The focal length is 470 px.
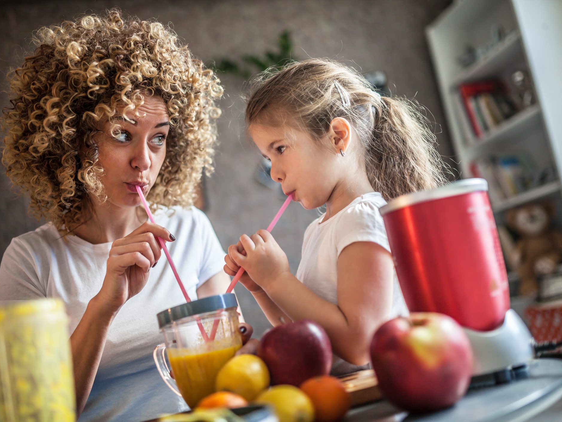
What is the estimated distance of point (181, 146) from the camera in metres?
1.34

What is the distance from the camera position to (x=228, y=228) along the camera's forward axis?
3.00 meters

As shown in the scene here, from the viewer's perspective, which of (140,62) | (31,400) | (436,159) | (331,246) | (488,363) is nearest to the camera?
(31,400)

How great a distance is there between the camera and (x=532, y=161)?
3.01 metres

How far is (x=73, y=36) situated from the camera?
114 cm

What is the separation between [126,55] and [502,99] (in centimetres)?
257

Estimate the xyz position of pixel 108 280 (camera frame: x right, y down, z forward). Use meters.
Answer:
(-0.32, 0.13, 0.88)

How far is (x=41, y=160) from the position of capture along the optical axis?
45.7 inches

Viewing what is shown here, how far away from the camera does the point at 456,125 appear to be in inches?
128

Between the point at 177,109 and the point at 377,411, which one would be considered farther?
the point at 177,109

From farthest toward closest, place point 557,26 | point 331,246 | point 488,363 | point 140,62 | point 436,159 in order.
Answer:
point 557,26 > point 436,159 > point 140,62 > point 331,246 > point 488,363

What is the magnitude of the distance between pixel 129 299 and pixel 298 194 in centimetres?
56

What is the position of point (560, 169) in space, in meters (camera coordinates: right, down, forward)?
(1.43, -0.21, 2.44)

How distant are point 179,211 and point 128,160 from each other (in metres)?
0.40

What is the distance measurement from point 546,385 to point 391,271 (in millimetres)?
279

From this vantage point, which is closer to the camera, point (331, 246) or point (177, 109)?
point (331, 246)

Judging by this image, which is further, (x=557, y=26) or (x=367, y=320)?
(x=557, y=26)

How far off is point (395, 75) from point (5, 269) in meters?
2.91

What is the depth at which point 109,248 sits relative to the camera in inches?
50.2

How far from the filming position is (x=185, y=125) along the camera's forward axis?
1.29 metres

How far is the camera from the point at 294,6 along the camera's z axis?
130 inches

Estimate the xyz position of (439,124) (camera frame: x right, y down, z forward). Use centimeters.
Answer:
(112, -61, 332)

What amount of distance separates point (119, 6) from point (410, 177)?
2615mm
